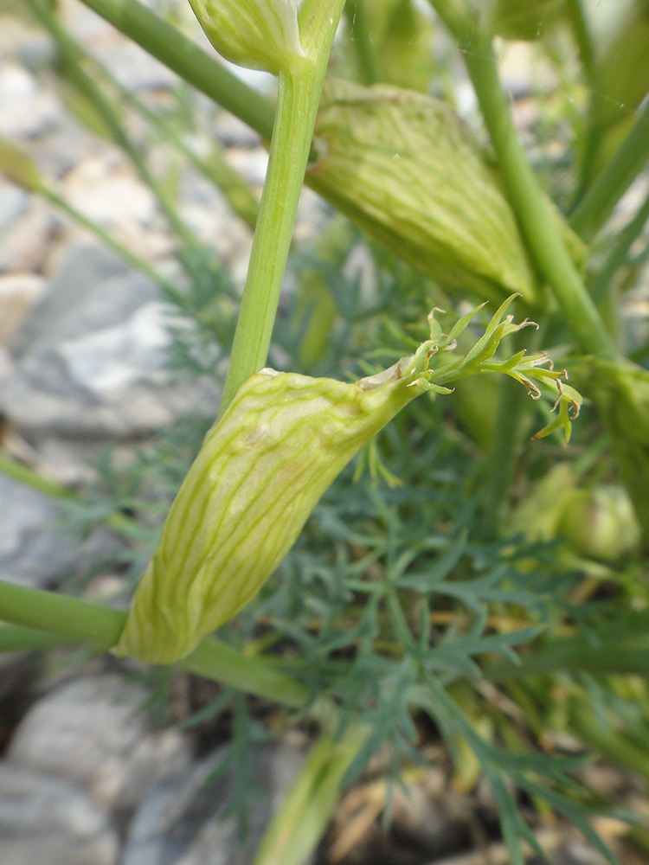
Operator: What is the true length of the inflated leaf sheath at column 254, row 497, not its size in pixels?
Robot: Roughly 0.053 m
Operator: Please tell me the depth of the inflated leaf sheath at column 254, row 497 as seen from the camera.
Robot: Roughly 0.100 m
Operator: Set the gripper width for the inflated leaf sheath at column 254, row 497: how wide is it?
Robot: Roughly 0.015 m
